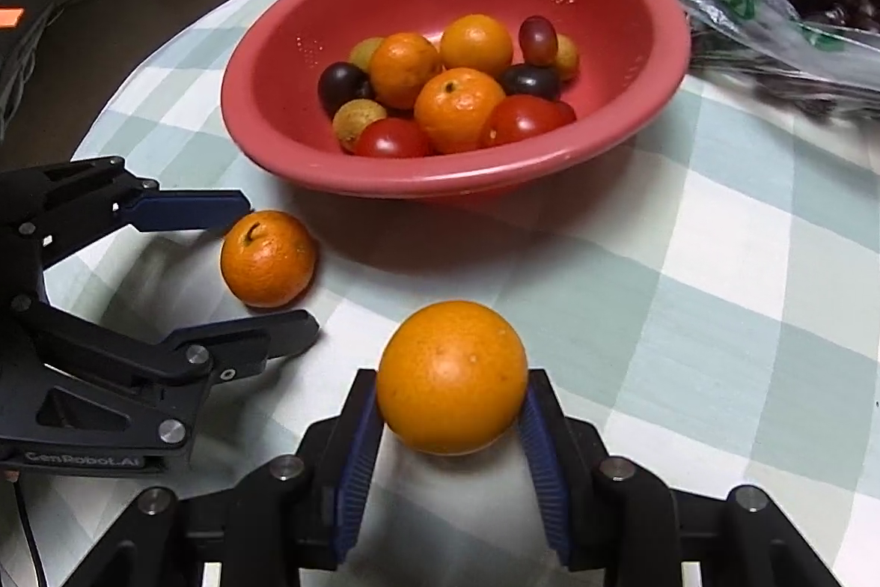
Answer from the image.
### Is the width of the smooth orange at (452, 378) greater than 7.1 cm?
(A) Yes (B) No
B

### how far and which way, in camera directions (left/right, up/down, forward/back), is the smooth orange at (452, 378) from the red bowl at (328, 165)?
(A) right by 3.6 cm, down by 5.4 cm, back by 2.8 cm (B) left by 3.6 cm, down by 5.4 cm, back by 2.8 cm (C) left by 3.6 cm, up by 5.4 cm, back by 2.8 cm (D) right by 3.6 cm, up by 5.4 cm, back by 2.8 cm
A

